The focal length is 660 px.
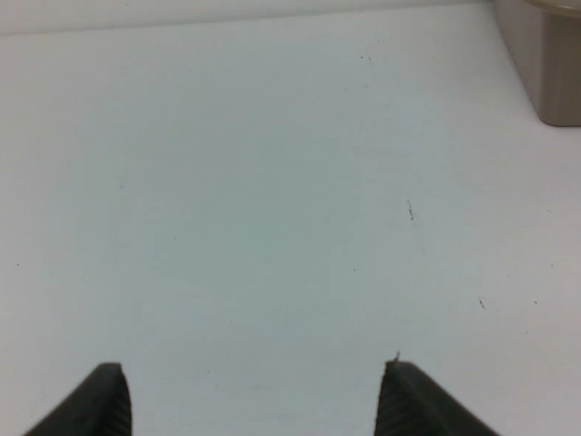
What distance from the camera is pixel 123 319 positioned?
307 mm

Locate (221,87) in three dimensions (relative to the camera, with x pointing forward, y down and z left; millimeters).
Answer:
(477, -94, 50)

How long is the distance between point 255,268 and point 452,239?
10.3 centimetres

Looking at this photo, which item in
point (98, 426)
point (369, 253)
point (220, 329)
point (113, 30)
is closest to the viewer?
point (98, 426)

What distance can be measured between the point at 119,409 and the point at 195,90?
0.392 meters

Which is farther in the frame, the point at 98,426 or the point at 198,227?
the point at 198,227

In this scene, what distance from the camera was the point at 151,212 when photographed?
0.368 meters

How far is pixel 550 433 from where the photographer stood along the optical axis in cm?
26.2

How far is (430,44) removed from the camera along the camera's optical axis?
1.707ft

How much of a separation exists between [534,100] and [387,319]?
0.206 m

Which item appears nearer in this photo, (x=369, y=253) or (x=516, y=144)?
(x=369, y=253)

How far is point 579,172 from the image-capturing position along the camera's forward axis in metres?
0.390

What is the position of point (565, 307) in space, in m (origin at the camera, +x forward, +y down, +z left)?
(0.312, 0.041, -0.125)

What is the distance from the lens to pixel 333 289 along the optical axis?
1.055 feet

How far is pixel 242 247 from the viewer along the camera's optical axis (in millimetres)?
346

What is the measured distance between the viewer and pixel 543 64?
39.6cm

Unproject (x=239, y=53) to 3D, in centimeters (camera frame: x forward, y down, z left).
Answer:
(51.7, -12.7, 3.9)

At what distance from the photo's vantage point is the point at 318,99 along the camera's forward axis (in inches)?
18.18

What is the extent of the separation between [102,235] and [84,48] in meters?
0.236

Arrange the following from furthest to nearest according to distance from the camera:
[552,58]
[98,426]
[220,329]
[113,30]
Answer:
[113,30], [552,58], [220,329], [98,426]

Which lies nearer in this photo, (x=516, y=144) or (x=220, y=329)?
(x=220, y=329)

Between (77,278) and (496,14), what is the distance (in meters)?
0.394

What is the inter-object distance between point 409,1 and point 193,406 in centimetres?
42.0
